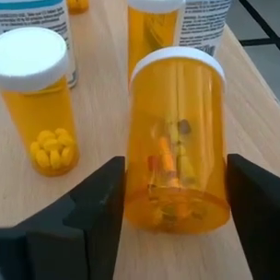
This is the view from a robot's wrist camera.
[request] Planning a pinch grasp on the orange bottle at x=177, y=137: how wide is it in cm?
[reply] 3.4
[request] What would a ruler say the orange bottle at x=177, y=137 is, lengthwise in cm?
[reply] 6.8
